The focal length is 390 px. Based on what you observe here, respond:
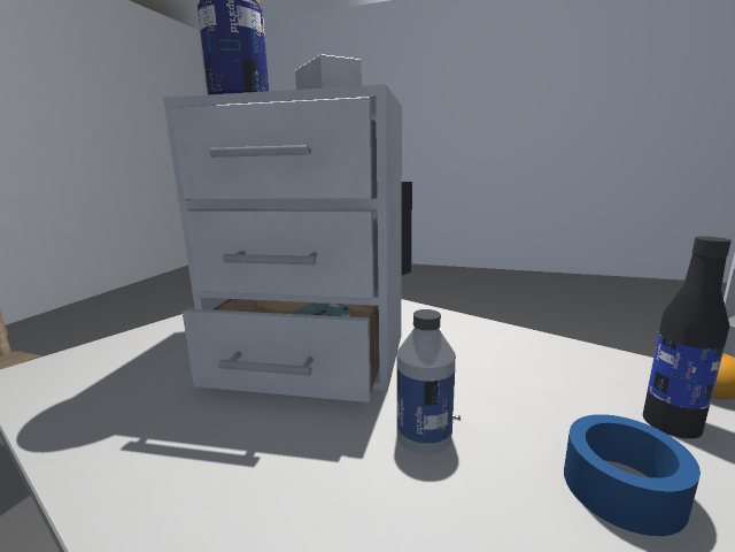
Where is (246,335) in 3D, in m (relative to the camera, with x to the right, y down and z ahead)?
(-0.162, 0.079, 0.524)

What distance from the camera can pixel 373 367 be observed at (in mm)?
559

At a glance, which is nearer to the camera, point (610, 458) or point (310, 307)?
point (610, 458)

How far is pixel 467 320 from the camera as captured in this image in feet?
2.672

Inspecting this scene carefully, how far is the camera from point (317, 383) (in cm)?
52.4

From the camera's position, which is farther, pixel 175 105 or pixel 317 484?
pixel 175 105

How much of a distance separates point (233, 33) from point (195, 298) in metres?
0.359

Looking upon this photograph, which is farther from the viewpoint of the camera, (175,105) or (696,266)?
(175,105)

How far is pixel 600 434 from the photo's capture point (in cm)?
41.8

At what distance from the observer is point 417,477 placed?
410 millimetres

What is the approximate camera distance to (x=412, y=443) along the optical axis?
17.46 inches

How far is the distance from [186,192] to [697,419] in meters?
0.686

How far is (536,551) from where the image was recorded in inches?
13.00

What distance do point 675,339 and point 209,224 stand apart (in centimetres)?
58.8

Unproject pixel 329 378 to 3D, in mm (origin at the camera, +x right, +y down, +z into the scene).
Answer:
(-51, 136, 519)

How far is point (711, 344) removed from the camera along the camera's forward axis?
16.73 inches

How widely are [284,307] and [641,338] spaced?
2472 millimetres
